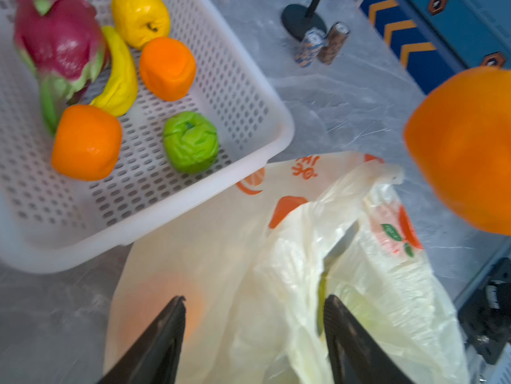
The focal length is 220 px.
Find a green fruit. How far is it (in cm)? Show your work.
Location: (191, 143)
Edge pixels: (164, 146), (217, 138)
Size in the image = √((217 - 164)² + (146 - 138)²) = 54 px
Actual size ≈ 6.0 cm
Distance = focal length × actual size / size in the image = 220 × 6.0 / 54 = 24.4 cm
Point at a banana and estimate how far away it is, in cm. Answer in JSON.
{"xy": [116, 99], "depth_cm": 27.8}
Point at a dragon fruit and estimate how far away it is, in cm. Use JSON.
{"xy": [59, 38], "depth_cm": 23.9}
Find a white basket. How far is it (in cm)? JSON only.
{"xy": [50, 220], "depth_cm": 18.5}
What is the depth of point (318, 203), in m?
0.153
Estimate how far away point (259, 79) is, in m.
0.264
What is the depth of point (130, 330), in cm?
17.9
